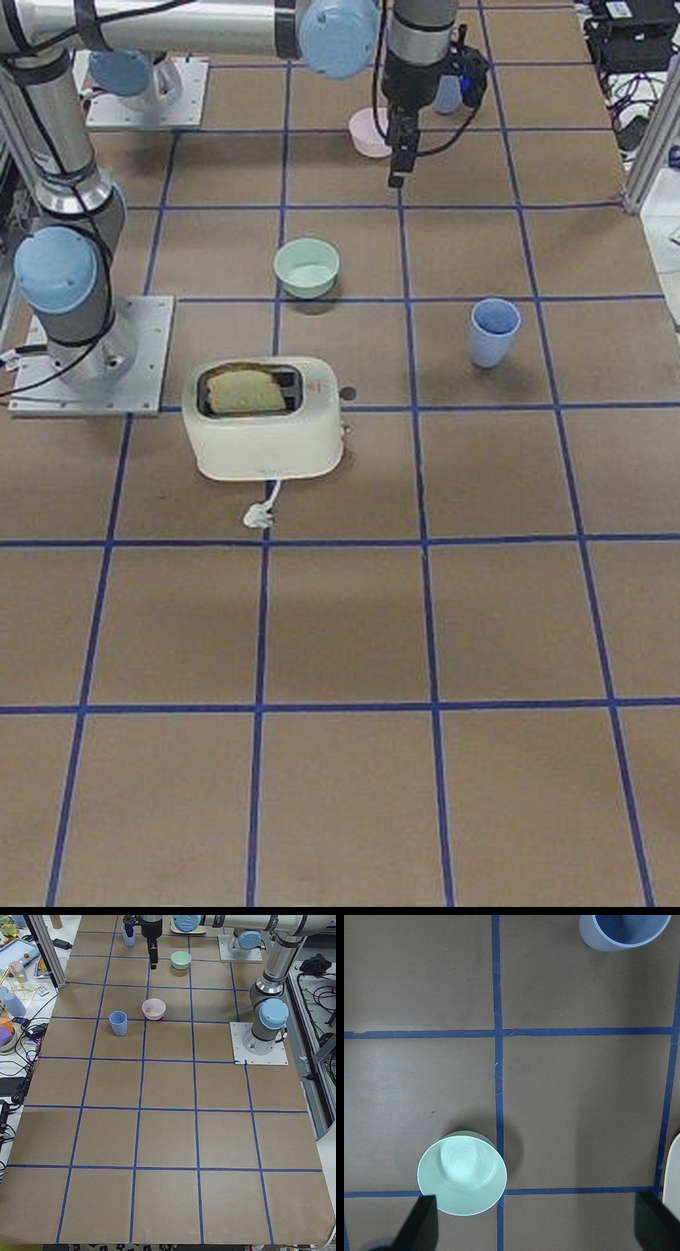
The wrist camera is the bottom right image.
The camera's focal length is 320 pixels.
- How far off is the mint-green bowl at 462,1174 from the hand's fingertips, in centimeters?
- About 33.9 cm.
